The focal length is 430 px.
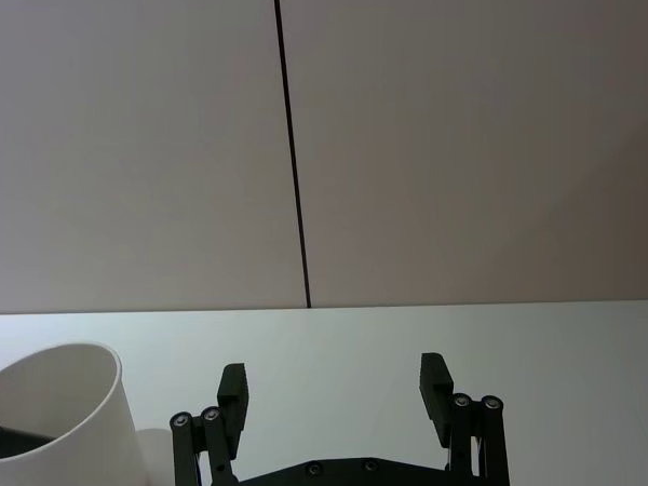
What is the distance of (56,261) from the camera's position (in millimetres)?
478

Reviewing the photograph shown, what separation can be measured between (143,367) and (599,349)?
1.486 feet

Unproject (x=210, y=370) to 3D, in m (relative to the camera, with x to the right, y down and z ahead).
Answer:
(-0.112, 0.126, 0.417)

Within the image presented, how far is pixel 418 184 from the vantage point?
40.8 centimetres

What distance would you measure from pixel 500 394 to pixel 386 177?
222mm

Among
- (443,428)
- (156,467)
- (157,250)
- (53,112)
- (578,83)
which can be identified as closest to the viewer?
(443,428)

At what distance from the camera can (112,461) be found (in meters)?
0.255

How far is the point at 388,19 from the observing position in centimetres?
34.1

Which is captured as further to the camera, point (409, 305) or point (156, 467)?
point (409, 305)

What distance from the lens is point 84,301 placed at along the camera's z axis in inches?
19.84

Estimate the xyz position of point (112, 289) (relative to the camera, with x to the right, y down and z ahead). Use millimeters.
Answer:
(-246, 55, 493)

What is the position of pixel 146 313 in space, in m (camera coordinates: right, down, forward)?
(-0.211, 0.084, 0.504)

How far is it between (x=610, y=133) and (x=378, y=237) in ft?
0.745

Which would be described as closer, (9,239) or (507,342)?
(507,342)

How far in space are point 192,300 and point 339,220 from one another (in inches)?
7.91

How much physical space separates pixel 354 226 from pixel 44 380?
288mm

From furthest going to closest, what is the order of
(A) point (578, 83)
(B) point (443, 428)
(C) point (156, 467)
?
(A) point (578, 83)
(C) point (156, 467)
(B) point (443, 428)

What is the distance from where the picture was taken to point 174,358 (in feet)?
1.430

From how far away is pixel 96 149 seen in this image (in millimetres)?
409

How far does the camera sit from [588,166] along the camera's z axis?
0.389 m

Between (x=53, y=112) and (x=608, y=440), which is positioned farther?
(x=53, y=112)

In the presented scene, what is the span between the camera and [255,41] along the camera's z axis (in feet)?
1.166

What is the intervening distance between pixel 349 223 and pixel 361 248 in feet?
0.108
